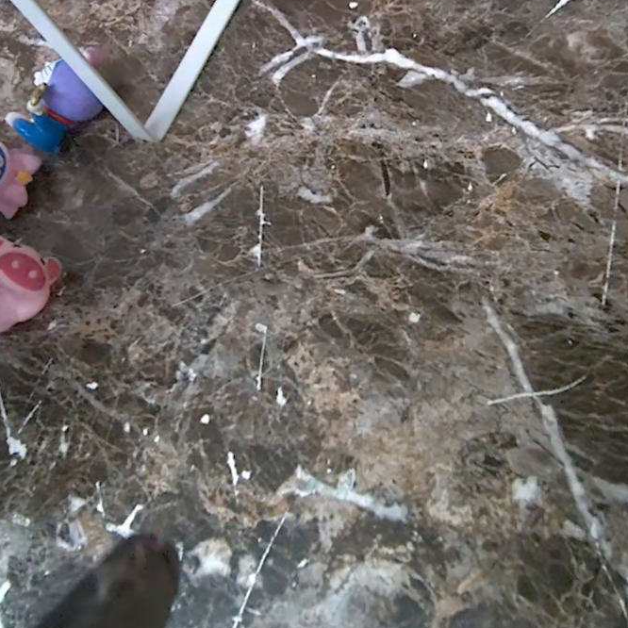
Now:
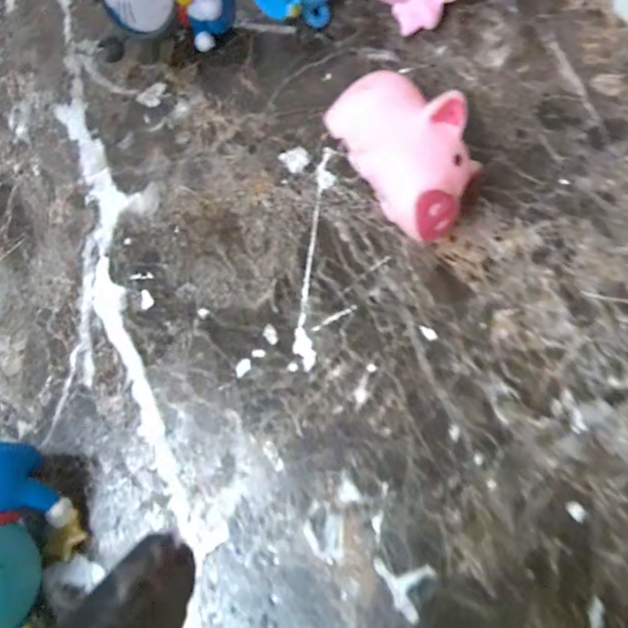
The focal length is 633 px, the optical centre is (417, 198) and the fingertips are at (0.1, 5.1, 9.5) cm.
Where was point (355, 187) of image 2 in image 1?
[13, 331]
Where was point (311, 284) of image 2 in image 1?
[6, 407]
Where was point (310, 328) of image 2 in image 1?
[16, 433]
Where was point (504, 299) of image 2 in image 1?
[130, 337]
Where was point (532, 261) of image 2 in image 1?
[139, 306]
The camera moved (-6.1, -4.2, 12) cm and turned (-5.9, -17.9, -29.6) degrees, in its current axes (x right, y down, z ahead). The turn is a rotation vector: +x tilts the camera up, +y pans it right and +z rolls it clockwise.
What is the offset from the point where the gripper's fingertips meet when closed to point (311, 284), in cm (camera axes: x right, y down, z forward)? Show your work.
In image 1: (6, 407)
Lens distortion: small, but non-square pixels can throw off triangulation
Estimated depth ≈ 17.7 cm
Right of the camera ≈ -3.0 cm
Down from the camera ≈ 2.2 cm
From the fingertips = (right, down, depth) - fingertips = (-3.0, 2.2, 17.7) - (0.1, 5.1, 9.5) = (-3.1, -2.9, 8.2) cm
Would closing now pinch that exact spot? no
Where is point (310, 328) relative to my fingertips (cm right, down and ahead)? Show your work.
In image 1: (16, 433)
Lens distortion: small, but non-square pixels can throw off triangulation
Estimated depth ≈ 17.2 cm
Right of the camera ≈ -2.9 cm
Down from the camera ≈ 3.3 cm
From the fingertips = (right, down, depth) - fingertips = (-2.9, 3.3, 17.2) - (0.1, 5.1, 9.5) = (-3.0, -1.8, 7.7) cm
Would closing now pinch that exact spot? no
